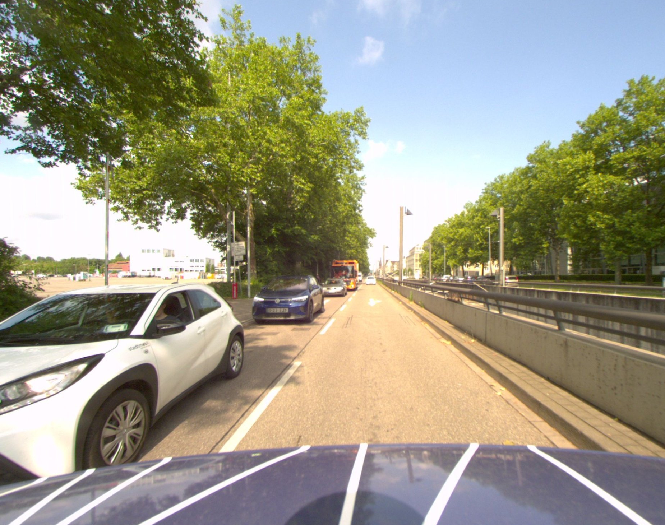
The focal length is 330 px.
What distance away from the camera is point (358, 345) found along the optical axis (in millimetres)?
7676

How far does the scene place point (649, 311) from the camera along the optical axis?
10576 millimetres

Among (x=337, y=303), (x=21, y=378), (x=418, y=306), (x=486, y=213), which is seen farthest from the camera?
(x=486, y=213)

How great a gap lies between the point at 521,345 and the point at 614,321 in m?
11.7

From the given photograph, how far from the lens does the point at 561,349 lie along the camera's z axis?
3599 mm

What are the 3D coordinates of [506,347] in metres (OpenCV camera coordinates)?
(2.87, 1.39, 5.02)

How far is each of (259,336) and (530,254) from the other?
4213 centimetres

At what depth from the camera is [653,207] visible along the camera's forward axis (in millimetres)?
23722

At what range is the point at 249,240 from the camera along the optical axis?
24.8 meters

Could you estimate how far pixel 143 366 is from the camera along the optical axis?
3.17m

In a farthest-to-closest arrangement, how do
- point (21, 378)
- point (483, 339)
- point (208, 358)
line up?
point (483, 339) → point (208, 358) → point (21, 378)

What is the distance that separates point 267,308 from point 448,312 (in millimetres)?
5442

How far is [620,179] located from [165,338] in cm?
3101

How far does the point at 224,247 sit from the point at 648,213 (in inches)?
1256

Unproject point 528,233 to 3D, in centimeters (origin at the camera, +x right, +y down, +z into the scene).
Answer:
(2591, -385, 4090)

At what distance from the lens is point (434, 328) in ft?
29.0

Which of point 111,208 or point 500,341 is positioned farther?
point 111,208

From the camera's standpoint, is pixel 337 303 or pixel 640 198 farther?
pixel 640 198

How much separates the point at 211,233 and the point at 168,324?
98.4 ft

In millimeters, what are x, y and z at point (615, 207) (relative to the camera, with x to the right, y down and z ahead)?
(23216, -4495, 24766)

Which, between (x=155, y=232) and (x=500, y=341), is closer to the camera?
(x=500, y=341)

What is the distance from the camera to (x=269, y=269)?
85.3 ft

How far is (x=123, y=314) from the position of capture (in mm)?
3581
